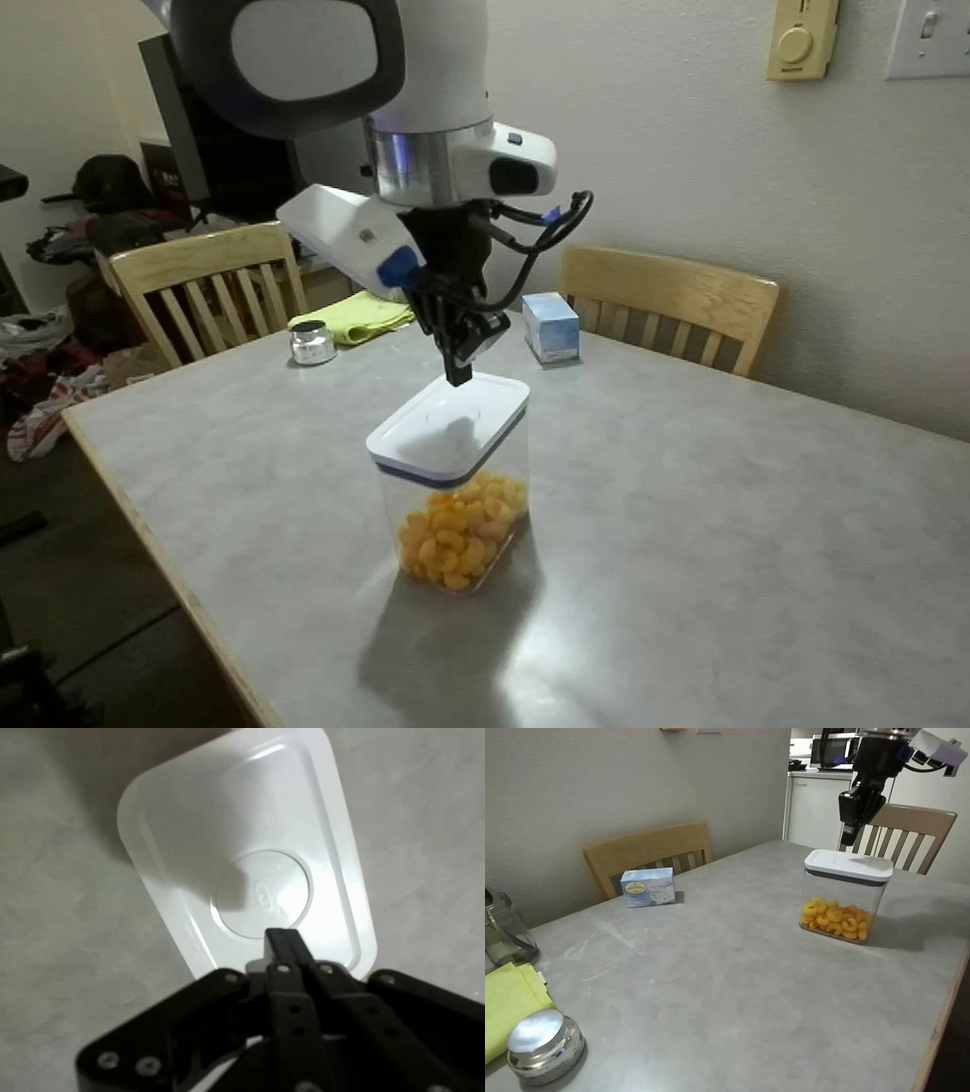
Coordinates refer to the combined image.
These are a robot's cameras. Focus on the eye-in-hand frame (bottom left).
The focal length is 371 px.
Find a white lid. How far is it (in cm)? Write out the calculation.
Pixel: (249, 842)
Edges: (147, 890), (354, 840)
Apparent size = sqrt((354 - 147)**2 + (890 - 840)**2) = 213 px
Real size ~ 10.9 cm
Depth = focal length * real size / apparent size = 371 * 10.9 / 213 = 19.0 cm
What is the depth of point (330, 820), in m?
0.182
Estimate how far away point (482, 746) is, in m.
0.344
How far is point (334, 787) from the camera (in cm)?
17.5
